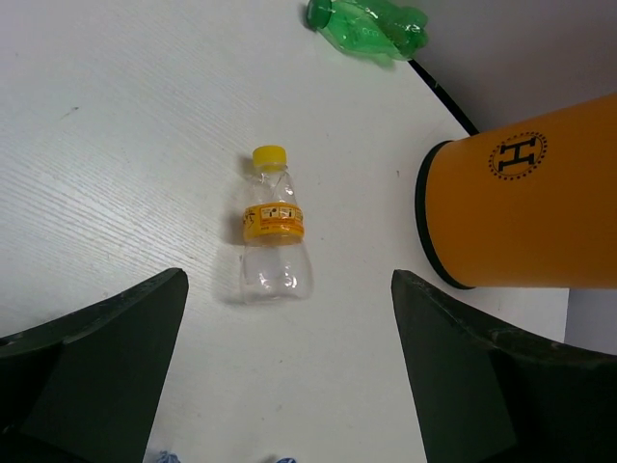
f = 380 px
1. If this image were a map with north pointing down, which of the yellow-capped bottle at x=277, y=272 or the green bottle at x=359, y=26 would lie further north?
the yellow-capped bottle
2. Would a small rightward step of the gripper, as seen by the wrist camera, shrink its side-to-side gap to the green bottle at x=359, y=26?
yes
